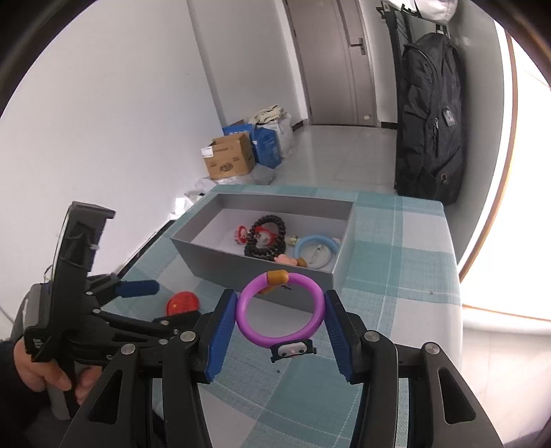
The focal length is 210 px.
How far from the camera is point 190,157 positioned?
3.704 feet

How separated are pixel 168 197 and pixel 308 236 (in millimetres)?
1089

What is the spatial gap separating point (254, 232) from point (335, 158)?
1405 mm

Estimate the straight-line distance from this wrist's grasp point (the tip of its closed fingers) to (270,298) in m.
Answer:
0.07

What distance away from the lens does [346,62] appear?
5.288 feet

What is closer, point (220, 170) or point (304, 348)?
point (304, 348)

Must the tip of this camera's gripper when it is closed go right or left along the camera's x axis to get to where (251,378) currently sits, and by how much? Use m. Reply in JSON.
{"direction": "left", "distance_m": 0.025}

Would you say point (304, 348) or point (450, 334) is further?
point (450, 334)

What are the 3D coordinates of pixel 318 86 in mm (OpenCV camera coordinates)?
(437, -1769, 1966)

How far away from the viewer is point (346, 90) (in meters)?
1.86

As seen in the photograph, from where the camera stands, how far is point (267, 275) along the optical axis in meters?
0.12

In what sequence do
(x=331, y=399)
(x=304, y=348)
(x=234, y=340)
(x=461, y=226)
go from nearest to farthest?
(x=304, y=348) → (x=331, y=399) → (x=234, y=340) → (x=461, y=226)

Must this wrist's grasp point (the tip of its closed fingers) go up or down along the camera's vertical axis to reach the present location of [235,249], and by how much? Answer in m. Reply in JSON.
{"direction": "up", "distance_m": 0.024}

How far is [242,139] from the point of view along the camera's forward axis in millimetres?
1105

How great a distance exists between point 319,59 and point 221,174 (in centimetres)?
186.8

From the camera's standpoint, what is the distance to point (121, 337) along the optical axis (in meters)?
0.10

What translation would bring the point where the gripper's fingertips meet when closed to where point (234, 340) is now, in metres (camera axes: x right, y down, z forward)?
(-0.045, 0.057, 0.049)

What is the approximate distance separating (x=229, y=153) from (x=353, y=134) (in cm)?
140.1

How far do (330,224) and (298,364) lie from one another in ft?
0.48

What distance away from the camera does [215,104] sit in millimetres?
1199

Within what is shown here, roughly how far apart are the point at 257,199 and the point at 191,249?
99 mm

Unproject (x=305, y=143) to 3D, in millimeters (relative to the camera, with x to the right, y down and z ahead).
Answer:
(228, -902, 1836)

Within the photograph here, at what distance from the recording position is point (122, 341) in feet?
0.34

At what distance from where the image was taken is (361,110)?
1.95 metres

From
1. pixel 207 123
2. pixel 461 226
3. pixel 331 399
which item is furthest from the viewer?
pixel 207 123

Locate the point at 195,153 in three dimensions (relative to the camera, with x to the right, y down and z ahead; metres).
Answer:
(-0.525, -0.531, 1.154)
